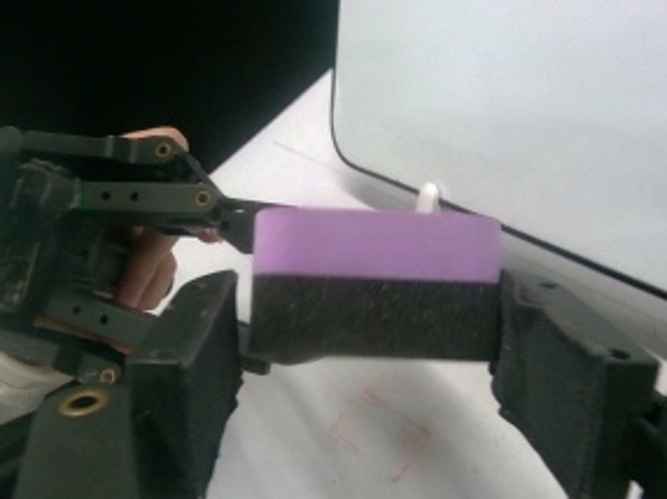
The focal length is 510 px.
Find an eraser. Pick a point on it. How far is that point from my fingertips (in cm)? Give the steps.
Where the fingertips would meet: pixel (361, 308), depth ≈ 11.2 cm
Eraser: pixel (374, 280), depth ≈ 9.4 cm
Forward = object depth − fingertip depth = 9.4 − 11.2 = -1.8 cm
Right of the fingertips ≈ 0.1 cm
Down from the fingertips ≈ -0.6 cm
Straight-line distance = √(forward² + right² + down²) = √((-1.8)² + 0.1² + (-0.6)²) = 1.9 cm
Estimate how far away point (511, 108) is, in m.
0.199
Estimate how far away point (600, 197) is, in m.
0.168
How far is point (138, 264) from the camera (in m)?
0.212
